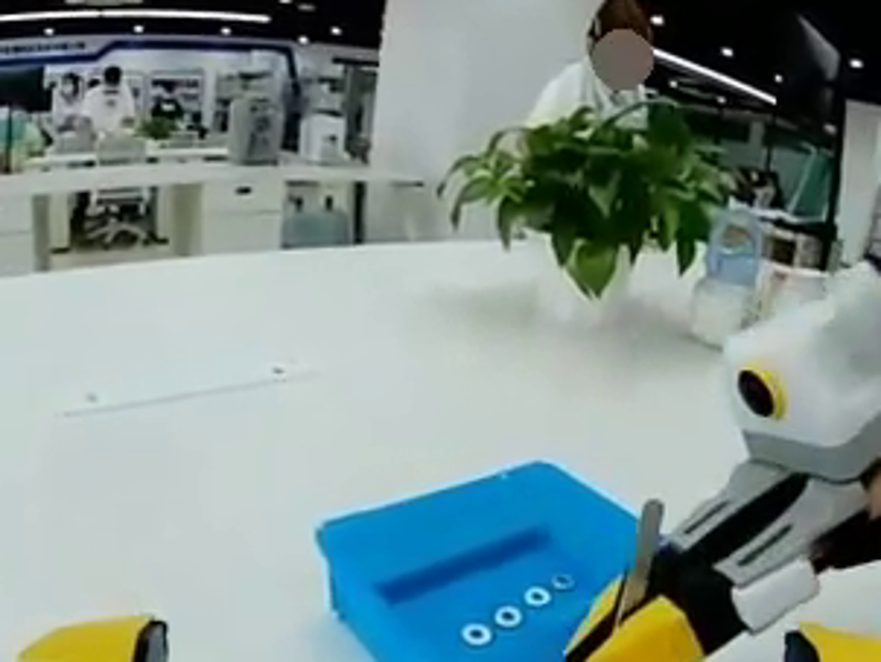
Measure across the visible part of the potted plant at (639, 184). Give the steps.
Physical size ≈ 32.6 cm
Edge pixels: (500, 230), (717, 160)
Apparent size = sqrt((717 - 500)^2 + (230 - 160)^2) = 228 px
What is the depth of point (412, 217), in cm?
339.6
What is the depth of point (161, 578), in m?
0.309
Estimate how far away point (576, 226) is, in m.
0.784
